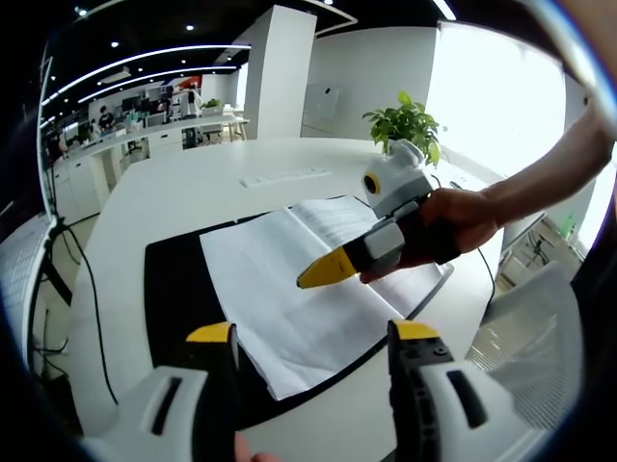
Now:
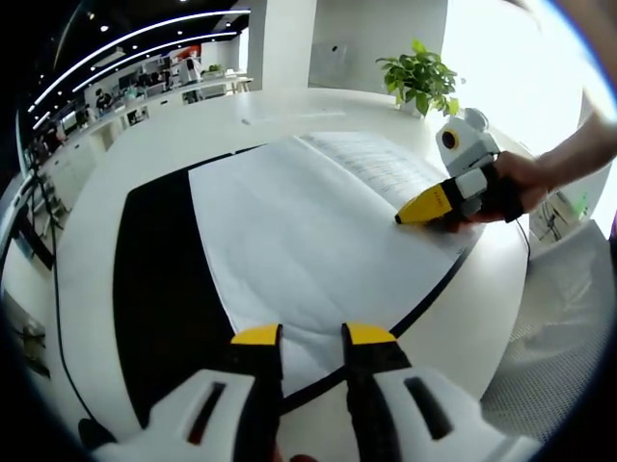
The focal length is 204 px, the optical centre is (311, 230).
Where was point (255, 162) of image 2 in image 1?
[255, 234]
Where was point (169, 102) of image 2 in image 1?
[169, 137]
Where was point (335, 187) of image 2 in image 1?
hidden
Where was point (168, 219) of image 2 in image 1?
[189, 280]
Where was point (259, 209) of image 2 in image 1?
[260, 279]
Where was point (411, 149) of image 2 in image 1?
hidden
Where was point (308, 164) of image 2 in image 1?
[297, 238]
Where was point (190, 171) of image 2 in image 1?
[201, 236]
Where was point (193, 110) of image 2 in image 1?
[193, 159]
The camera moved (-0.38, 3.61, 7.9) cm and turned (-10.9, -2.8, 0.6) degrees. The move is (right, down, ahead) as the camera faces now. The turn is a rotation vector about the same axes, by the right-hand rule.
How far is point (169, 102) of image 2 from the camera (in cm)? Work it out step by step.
In image 1: (169, 137)
Lens distortion: too large to triangulate
Depth ~ 137.1 cm
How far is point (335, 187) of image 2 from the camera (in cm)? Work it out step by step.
In image 1: hidden, so can't triangulate
Depth ~ 22.4 cm
